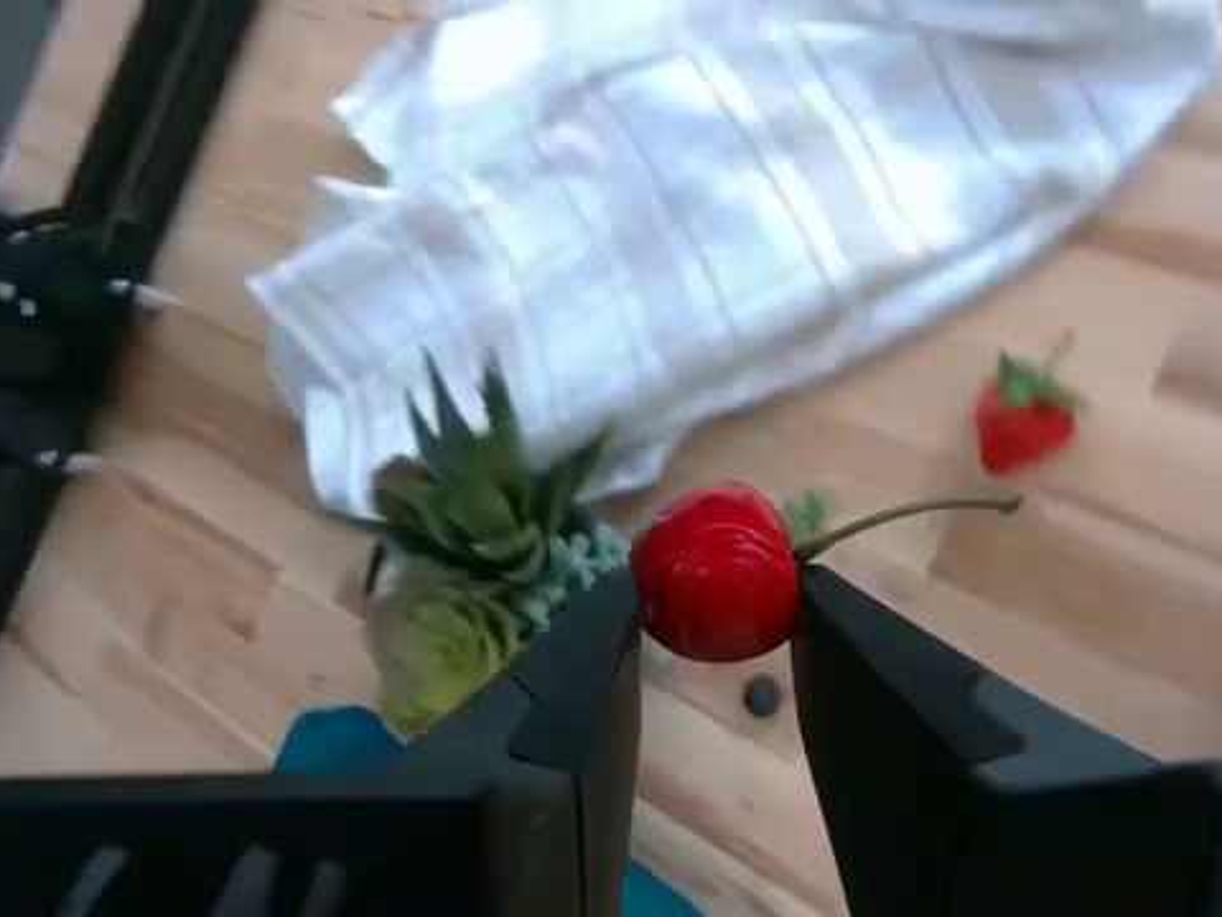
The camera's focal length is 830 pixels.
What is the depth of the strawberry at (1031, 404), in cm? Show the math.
Real size: about 3.6 cm
Endpoints: (974, 411), (1080, 399)
Apparent size = sqrt((1080 - 974)^2 + (411 - 399)^2) = 107 px
Distance from the camera = focal length * real size / apparent size = 830 * 3.6 / 107 = 27.9 cm
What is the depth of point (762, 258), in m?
0.318
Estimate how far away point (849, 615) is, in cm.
8.8
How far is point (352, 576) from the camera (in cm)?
40.8
